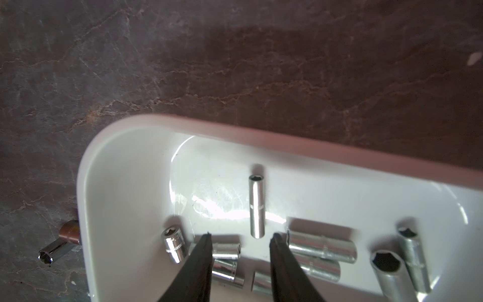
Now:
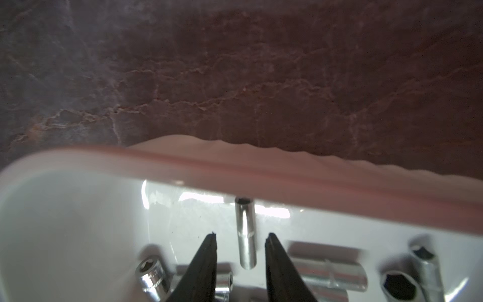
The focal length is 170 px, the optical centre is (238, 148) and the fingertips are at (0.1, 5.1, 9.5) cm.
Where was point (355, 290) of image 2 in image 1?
[345, 261]
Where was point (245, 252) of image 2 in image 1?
[255, 223]
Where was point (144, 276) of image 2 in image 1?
[168, 239]
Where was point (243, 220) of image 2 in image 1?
[253, 194]
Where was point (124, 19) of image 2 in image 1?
[168, 32]
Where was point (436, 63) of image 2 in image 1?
[415, 70]
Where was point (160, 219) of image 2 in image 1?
[183, 194]
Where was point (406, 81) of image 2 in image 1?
[390, 84]
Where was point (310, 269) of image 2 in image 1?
[307, 241]
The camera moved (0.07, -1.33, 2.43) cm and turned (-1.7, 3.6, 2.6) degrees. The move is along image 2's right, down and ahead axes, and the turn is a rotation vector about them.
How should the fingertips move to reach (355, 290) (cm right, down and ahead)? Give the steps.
Match in image 1: (345, 261)
Lens distortion: small
With the camera's turn undone = (345, 261) rotated by (1.7, -3.6, -2.6) degrees = (333, 246)
Disparity in y = 246 − 290 = -44 px
Pixels from centre = 246 − 148 = 98 px
Depth = (focal length × move down − pixels from centre × move ahead) ÷ disparity = (170 × (-1.33) − 98 × 2.43) ÷ (-44) = (-226.1 − 238.14) ÷ (-44) = -464.24 ÷ (-44) = 10.6 cm
Right of the camera ≈ 7.3 cm
Down from the camera ≈ 8.3 cm
From the fingertips = (right, down, depth) − fingertips = (7.3, 8.3, 10.6) − (0.1, 5.1, 9.5) = (7.2, 3.2, 1.1) cm
Would closing now pinch that exact spot? no
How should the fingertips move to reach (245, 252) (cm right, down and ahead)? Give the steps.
Match in image 1: (255, 223)
Lens distortion: small
With the camera's turn undone = (255, 223) rotated by (1.7, -3.6, -2.6) degrees = (247, 216)
Disparity in y = 216 − 252 = -36 px
Pixels from centre = 216 − 148 = 68 px
Depth = (focal length × move down − pixels from centre × move ahead) ÷ disparity = (170 × (-1.33) − 68 × 2.43) ÷ (-36) = (-226.1 − 165.24) ÷ (-36) = -391.34 ÷ (-36) = 10.9 cm
Right of the camera ≈ 0.5 cm
Down from the camera ≈ 6.2 cm
From the fingertips = (right, down, depth) − fingertips = (0.5, 6.2, 10.9) − (0.1, 5.1, 9.5) = (0.4, 1.1, 1.4) cm
Would closing now pinch that exact spot? maybe
